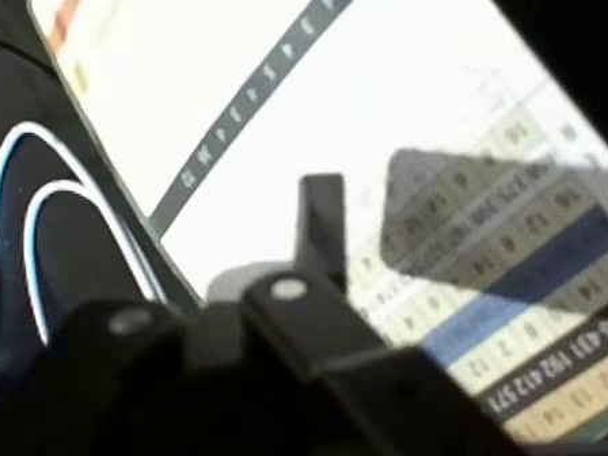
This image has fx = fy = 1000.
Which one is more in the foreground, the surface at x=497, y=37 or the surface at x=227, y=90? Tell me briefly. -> The surface at x=497, y=37, it seems.
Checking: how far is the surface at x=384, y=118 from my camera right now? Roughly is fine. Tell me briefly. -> About 168 millimeters from the camera.
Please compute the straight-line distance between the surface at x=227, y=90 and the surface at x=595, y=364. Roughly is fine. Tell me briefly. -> Around 85 millimeters, point to point.
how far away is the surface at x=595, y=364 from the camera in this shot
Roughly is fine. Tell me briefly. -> I'd estimate 154 millimeters.
